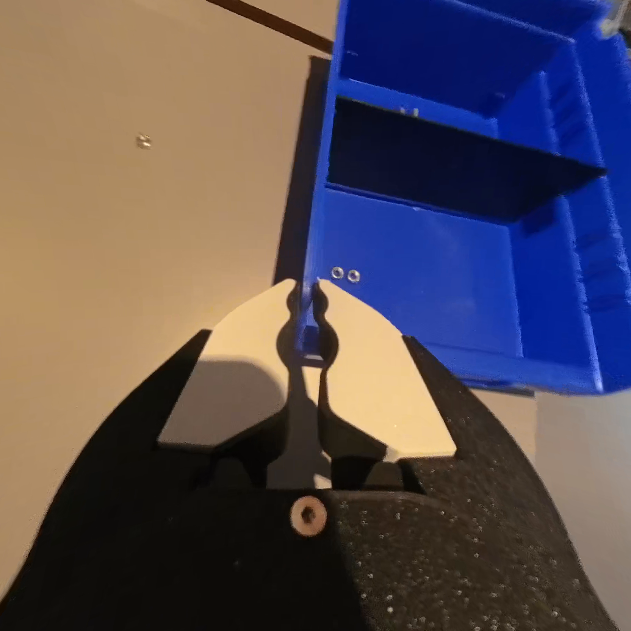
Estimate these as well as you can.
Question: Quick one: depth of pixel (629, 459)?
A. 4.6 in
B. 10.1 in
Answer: B

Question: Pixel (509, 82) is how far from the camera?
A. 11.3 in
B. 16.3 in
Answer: A

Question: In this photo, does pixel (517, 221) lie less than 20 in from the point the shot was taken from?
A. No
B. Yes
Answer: B

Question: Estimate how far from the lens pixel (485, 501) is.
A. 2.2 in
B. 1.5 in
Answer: A

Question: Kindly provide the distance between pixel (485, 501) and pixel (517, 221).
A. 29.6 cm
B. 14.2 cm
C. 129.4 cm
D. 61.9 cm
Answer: A

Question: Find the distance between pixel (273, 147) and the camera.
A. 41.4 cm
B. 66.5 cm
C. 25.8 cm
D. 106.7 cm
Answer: C

